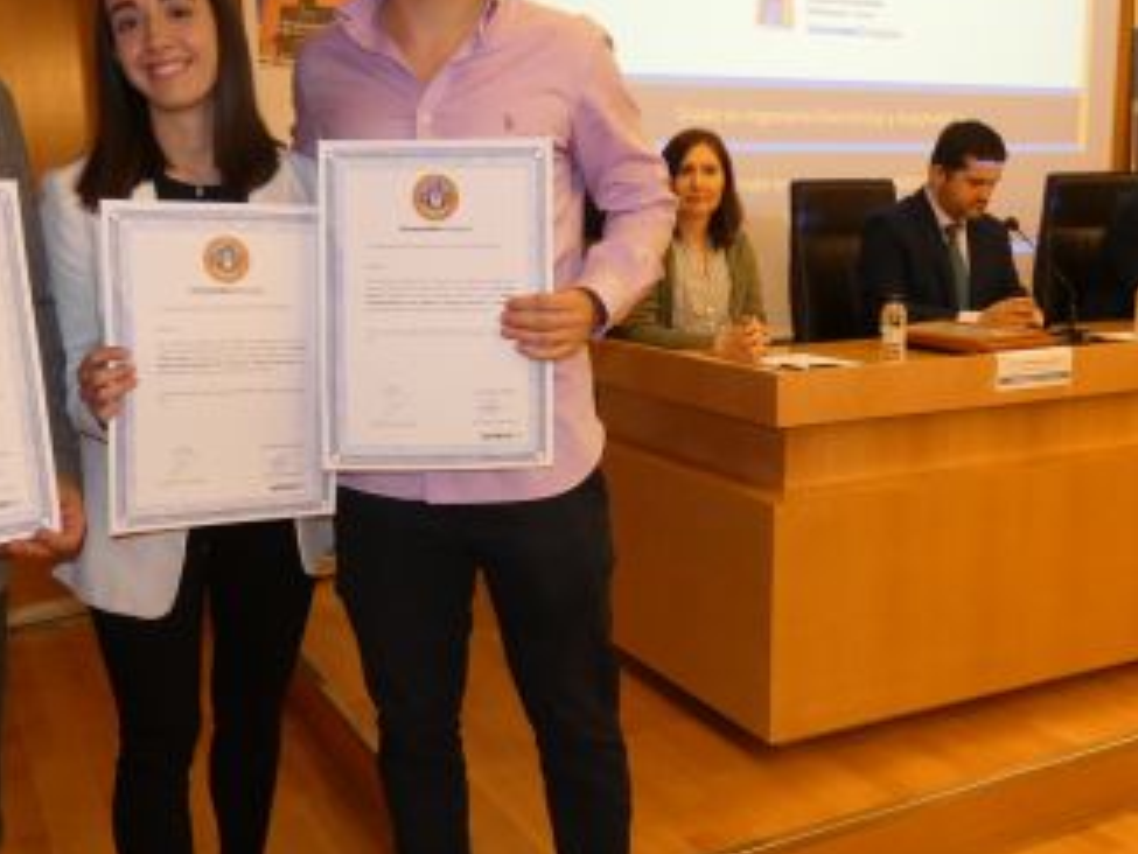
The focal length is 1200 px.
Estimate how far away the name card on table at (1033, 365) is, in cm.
237.9
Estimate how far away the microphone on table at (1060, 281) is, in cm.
263.4
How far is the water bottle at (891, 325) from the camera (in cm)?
239.6
